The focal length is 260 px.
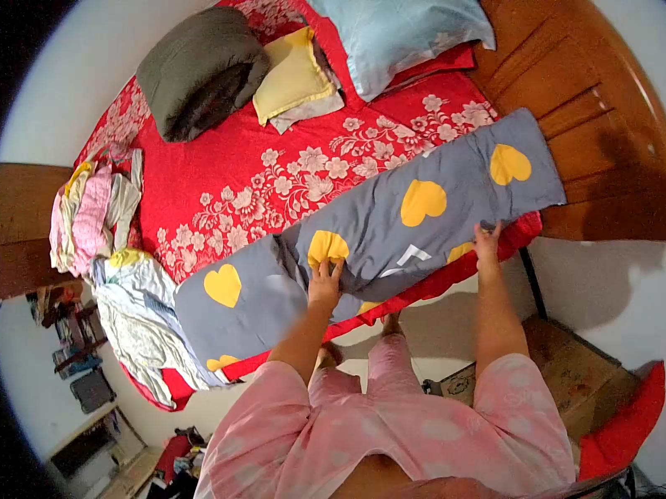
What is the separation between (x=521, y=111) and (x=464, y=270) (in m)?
0.51

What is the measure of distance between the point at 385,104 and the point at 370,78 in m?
0.13

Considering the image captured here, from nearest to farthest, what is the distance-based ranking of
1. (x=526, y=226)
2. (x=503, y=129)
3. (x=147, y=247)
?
(x=503, y=129) → (x=526, y=226) → (x=147, y=247)

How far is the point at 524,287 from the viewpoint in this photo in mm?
1189

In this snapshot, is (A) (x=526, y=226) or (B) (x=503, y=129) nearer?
(B) (x=503, y=129)

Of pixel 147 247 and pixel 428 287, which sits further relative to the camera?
pixel 147 247

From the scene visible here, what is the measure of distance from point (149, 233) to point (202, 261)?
37.9 cm

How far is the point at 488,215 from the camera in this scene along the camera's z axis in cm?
60.4

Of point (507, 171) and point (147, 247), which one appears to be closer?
point (507, 171)

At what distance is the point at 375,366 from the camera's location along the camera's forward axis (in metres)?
0.73

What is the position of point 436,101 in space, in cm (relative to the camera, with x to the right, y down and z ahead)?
(30.9, -48.0, 66.8)

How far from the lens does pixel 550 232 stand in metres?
0.62

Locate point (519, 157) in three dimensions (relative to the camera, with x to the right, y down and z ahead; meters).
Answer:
(0.499, -0.264, 0.531)

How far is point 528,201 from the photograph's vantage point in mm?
558

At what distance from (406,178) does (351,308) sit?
39.6 cm

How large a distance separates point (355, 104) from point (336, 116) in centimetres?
7.1

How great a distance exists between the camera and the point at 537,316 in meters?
0.95

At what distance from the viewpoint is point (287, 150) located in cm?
79.6

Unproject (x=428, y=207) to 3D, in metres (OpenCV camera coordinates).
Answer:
(0.238, -0.107, 0.608)

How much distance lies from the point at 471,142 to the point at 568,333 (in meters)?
0.98

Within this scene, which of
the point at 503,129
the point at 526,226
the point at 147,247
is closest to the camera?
the point at 503,129

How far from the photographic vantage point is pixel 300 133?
30.62 inches

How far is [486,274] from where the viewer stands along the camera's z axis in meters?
0.47
